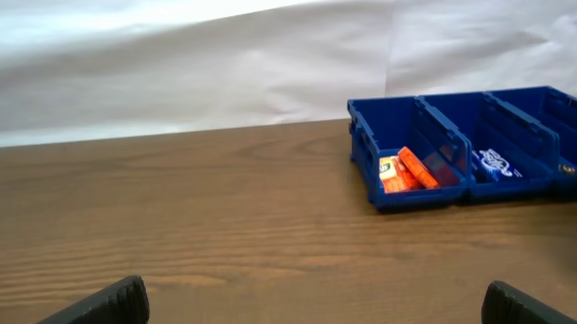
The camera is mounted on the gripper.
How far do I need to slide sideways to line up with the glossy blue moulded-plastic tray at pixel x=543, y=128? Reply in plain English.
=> To line the gripper up with the glossy blue moulded-plastic tray at pixel x=543, y=128, it needs to move 24.0 centimeters to the right.
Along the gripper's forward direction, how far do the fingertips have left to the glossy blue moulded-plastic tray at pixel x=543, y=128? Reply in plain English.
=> Depth-wise, along the approach, the glossy blue moulded-plastic tray at pixel x=543, y=128 lies in front of the fingers by 30.8 centimeters.
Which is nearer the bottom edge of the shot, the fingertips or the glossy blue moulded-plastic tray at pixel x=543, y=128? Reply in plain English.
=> The fingertips are closer to the bottom edge than the glossy blue moulded-plastic tray at pixel x=543, y=128.
